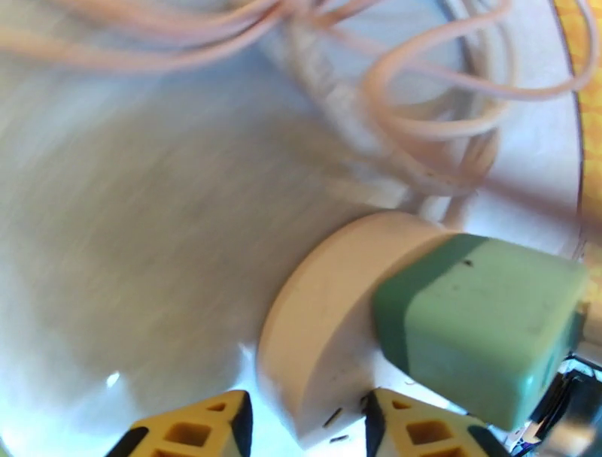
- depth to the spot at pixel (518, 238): 18.6 cm
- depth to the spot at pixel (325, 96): 9.2 cm
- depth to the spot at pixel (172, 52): 6.7 cm
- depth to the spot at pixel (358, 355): 7.8 cm
